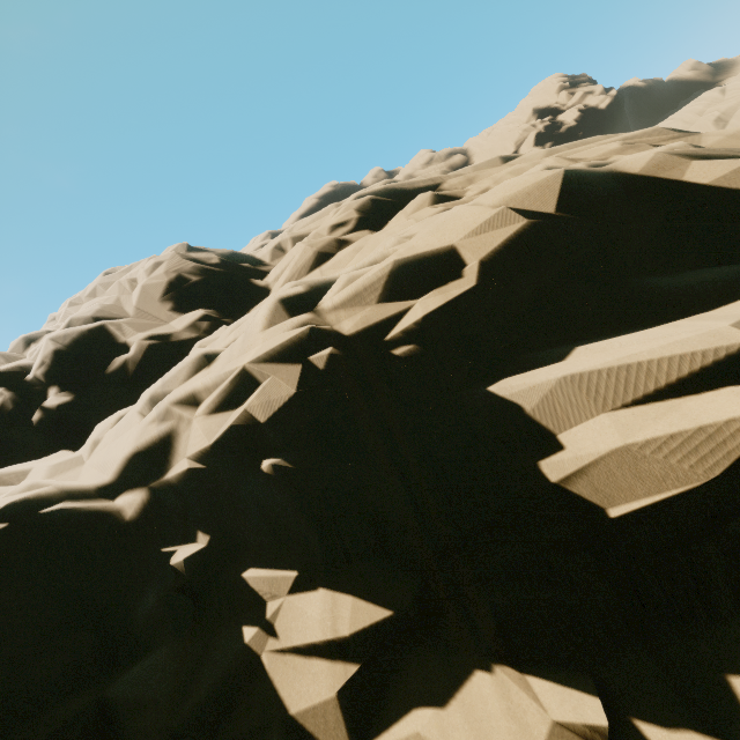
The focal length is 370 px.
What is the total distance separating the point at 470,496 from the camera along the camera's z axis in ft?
13.8

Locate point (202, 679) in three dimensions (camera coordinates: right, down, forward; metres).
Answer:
(-1.88, 3.47, 4.16)

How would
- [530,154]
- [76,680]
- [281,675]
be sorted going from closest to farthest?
1. [281,675]
2. [76,680]
3. [530,154]

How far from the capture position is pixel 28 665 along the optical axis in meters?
4.59

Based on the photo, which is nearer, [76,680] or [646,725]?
[646,725]

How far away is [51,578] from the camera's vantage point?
479 centimetres

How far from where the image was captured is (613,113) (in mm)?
60938

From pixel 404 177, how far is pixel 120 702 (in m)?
87.7

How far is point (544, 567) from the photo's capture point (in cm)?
369

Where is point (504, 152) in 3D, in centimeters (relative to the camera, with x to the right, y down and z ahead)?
(2346, -3796, 6444)

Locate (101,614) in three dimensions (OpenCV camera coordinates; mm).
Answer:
(-3780, 3439, 5203)

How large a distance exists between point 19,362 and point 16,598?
9.69 m

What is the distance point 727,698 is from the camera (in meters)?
2.84

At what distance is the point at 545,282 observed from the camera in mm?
4898

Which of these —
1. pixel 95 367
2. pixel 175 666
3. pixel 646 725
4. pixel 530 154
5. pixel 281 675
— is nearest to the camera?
pixel 646 725

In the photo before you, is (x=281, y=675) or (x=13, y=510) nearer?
(x=281, y=675)

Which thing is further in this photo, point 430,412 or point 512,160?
point 512,160

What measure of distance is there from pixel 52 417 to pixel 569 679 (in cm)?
1204

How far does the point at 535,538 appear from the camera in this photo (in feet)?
12.3

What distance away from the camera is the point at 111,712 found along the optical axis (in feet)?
15.3

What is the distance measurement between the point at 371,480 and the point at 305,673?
6.82ft

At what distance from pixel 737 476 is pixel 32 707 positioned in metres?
8.12

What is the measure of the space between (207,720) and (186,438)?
10.7ft
